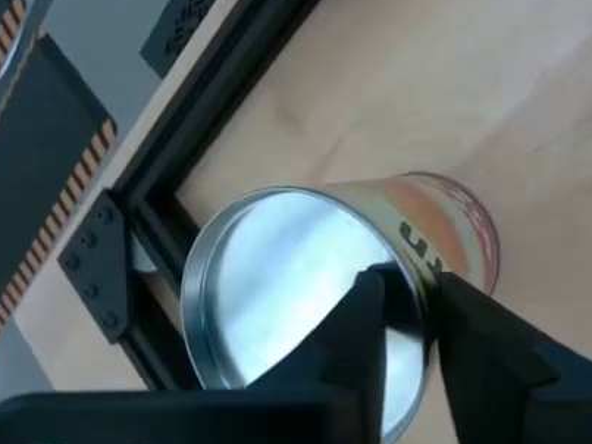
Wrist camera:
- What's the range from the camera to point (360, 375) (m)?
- around 0.062 meters
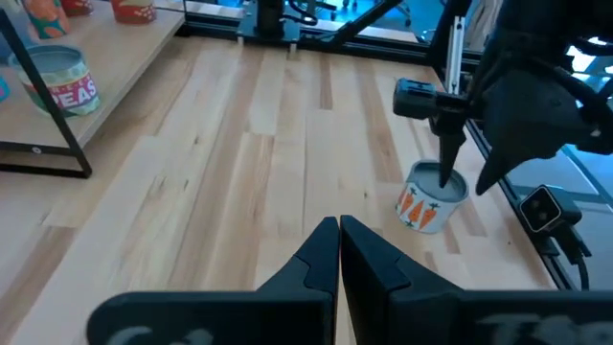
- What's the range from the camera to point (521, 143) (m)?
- around 0.227 meters
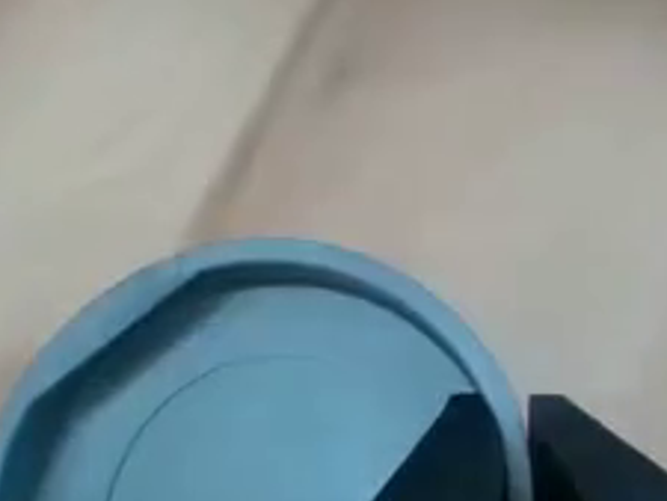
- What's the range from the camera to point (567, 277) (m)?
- around 0.171 meters
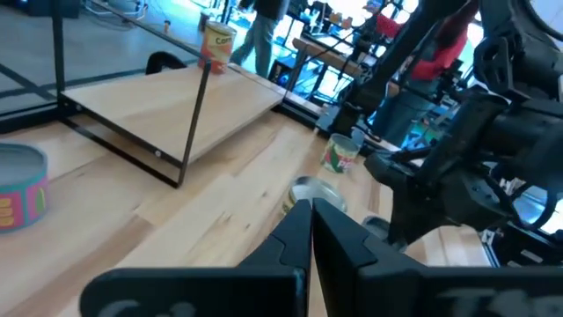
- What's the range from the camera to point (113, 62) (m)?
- around 2.485 meters
